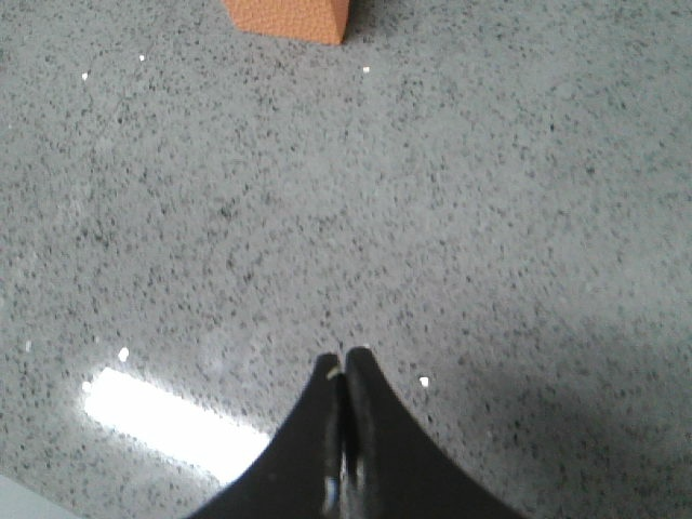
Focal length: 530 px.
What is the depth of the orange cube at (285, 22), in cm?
28.9
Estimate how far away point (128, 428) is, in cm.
23.2
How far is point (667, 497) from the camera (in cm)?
19.6
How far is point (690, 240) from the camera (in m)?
0.225
